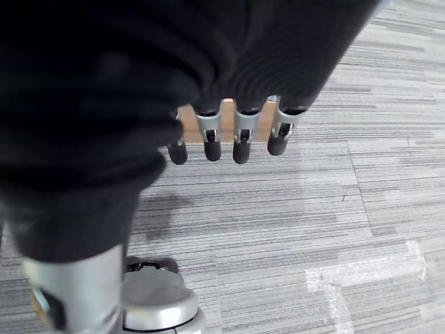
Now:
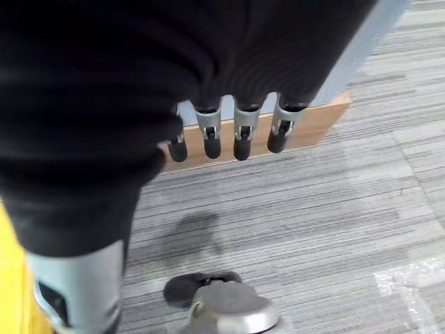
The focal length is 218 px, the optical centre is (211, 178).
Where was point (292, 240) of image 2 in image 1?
[236, 231]
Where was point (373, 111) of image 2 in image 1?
[334, 118]
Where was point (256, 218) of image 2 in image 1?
[204, 205]
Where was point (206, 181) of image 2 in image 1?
hidden
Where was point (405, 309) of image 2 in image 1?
[326, 306]
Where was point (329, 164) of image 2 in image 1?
[284, 163]
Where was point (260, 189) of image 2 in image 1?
[214, 177]
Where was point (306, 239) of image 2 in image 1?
[250, 232]
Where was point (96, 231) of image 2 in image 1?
on the gripper
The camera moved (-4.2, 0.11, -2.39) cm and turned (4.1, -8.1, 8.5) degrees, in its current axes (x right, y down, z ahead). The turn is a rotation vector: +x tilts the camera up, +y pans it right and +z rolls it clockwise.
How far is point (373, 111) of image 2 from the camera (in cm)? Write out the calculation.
In image 1: (334, 118)
Lens distortion: small
Without the rotation = (334, 118) rotated by (-4.1, 8.1, -8.5) degrees = (365, 109)
Parallax in x = 365 − 373 = -8 px, too small to triangulate
Depth by eye ≈ 66.3 cm
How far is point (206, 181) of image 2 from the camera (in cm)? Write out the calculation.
In image 1: hidden, so can't triangulate
Depth by eye ≈ 60.9 cm
